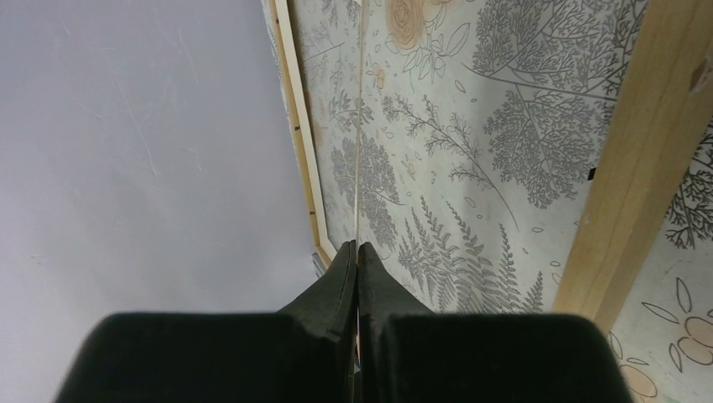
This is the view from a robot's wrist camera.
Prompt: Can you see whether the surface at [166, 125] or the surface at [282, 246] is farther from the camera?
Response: The surface at [282, 246]

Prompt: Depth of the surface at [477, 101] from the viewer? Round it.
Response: 0.17 m

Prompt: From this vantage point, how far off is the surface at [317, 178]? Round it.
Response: 0.49 m

